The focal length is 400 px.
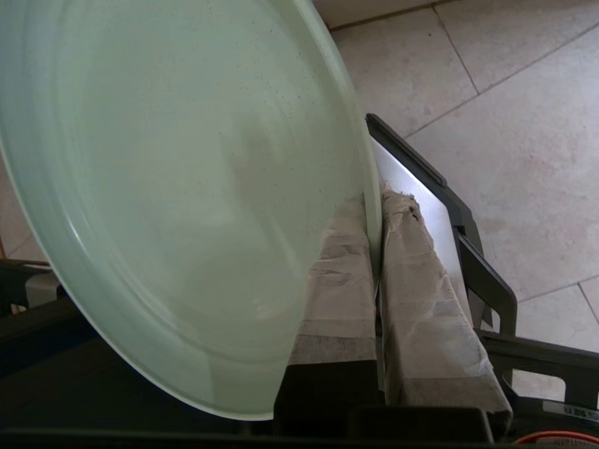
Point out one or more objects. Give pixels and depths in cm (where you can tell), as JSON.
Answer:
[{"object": "tiled floor", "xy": [563, 156], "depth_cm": 54.6}, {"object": "plate", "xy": [177, 199]}]

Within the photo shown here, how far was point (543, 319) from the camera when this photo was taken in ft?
2.001

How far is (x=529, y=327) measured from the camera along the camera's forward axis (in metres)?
0.623

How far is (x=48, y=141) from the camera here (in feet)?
0.645

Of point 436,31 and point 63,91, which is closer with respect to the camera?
point 63,91

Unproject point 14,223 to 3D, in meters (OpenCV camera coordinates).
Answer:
(-0.902, -0.002, 1.362)

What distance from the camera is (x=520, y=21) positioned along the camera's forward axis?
0.538 meters

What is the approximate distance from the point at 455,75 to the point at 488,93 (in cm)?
5.9

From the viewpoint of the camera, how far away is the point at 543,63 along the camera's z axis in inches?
21.05

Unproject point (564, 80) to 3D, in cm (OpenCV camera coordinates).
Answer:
(37.6, -20.4, 52.5)

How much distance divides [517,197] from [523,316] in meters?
0.201

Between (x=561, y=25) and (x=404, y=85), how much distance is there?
0.234 metres

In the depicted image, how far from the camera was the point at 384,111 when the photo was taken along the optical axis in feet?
2.221

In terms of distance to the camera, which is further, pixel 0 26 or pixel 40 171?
pixel 40 171

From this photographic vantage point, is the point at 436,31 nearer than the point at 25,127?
No

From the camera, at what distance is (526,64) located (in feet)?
1.791

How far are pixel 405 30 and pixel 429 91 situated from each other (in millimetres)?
104

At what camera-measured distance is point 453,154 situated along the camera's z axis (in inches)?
24.77
